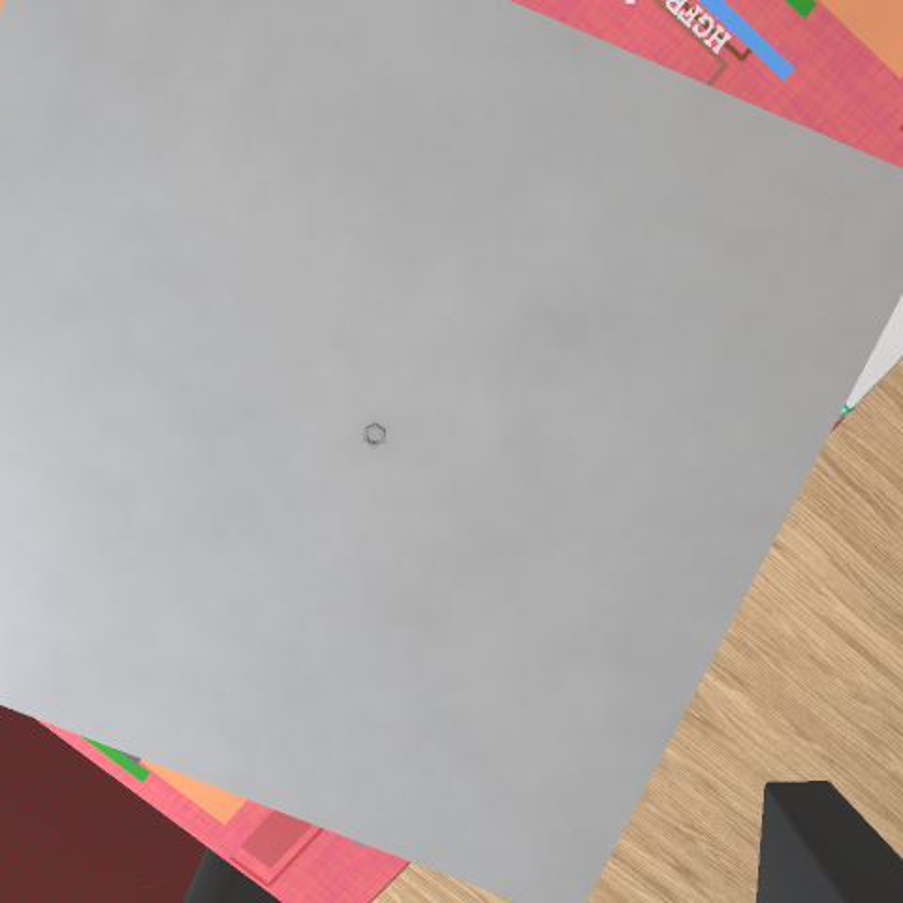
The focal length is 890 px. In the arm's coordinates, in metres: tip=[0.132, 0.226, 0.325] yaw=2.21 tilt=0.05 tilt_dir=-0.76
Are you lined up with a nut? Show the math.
Nut: at (369, 441)
Going straight down, the gripper lands at: (427, 427)
Gap right in the image ~ -0.027 m
Gap up in the image ~ -0.006 m
Image right, in the arm's axes = (cos(yaw), sin(yaw)) = (cos(2.21), sin(2.21)) = (-0.597, 0.803)
Image up, in the arm's axes = (-sin(yaw), cos(yaw)) = (-0.803, -0.597)
Move = gap right * image right + gap up * image up = -0.027 * (-0.597, 0.803) + (-0.006) * (-0.803, -0.597) = (0.021, -0.018) m
Target = tip + move = (0.132, 0.226) + (0.021, -0.018) = (0.153, 0.208) m
Distance to move = sqrt(0.021**2 + (-0.018)**2) = 0.028 m
Lined up (within 0.02 m)? 0.028 >= 0.02, so no
